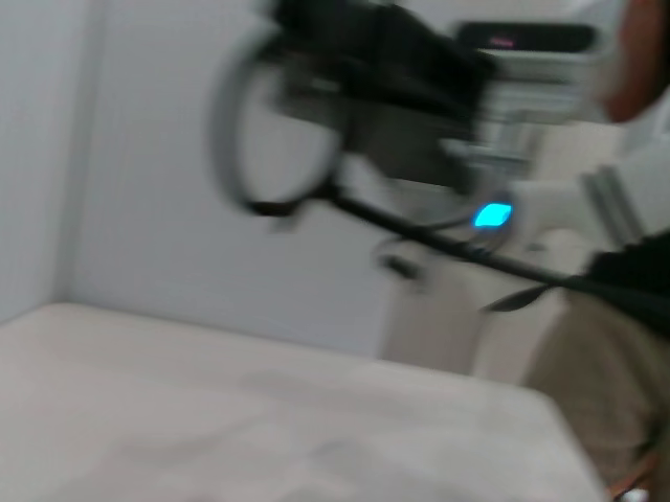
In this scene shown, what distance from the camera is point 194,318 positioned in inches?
28.70

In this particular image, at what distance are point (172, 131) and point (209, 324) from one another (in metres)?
0.220

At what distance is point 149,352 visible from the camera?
647mm

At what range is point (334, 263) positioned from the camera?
691 mm

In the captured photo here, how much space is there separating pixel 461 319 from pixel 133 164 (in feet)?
3.449

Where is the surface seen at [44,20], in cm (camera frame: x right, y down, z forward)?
(-27.1, -22.4, 61.7)

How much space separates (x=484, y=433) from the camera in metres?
0.599

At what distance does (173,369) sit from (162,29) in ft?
1.179

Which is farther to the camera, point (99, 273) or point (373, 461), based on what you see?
point (99, 273)

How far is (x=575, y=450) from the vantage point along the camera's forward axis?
0.599m

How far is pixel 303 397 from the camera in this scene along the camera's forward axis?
608 mm

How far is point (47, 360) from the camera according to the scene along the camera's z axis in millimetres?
592

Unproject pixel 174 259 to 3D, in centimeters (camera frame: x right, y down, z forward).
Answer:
(-17.2, 0.7, 71.7)

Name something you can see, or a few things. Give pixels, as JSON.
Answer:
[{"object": "glasses", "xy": [268, 137]}]

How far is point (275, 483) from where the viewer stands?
1.507 feet

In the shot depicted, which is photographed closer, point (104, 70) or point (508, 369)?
point (104, 70)

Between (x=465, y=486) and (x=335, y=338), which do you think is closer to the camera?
(x=465, y=486)

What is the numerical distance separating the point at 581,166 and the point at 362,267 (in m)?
1.063
